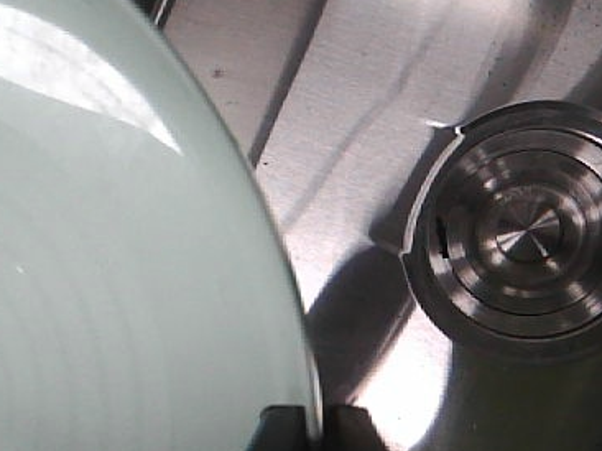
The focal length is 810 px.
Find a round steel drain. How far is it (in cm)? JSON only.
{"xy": [533, 229], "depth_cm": 40.7}
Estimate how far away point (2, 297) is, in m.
0.157
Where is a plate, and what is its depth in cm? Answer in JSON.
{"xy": [46, 313], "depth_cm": 15.5}
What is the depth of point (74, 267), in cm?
15.2
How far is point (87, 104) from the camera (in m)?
0.148
